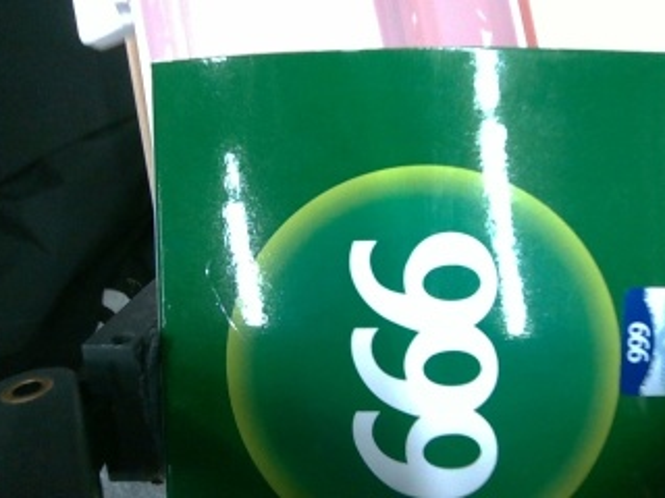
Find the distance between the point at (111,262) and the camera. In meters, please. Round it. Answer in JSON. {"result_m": 0.36}
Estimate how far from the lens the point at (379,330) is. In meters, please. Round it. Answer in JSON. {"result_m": 0.06}
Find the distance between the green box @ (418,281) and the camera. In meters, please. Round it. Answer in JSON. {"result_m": 0.06}
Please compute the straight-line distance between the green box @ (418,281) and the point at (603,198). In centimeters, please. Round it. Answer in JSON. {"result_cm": 3}
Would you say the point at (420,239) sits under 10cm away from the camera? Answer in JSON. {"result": true}
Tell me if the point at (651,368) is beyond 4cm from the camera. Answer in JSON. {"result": true}
